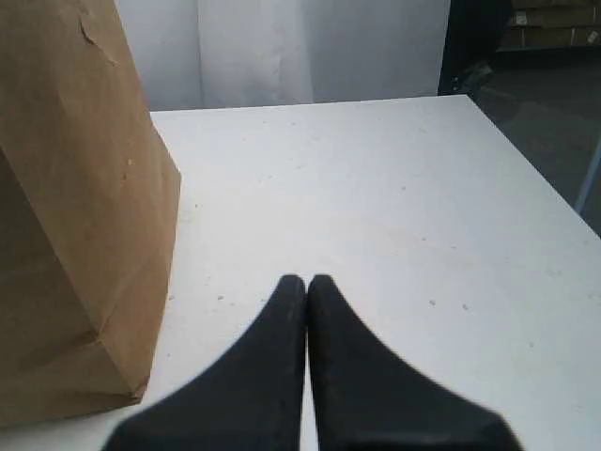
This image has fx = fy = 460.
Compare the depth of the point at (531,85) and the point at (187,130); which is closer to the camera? The nearer one is the point at (187,130).
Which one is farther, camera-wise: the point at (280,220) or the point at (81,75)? The more distant is the point at (280,220).
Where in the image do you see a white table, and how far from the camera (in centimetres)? (376,188), 48.3 centimetres
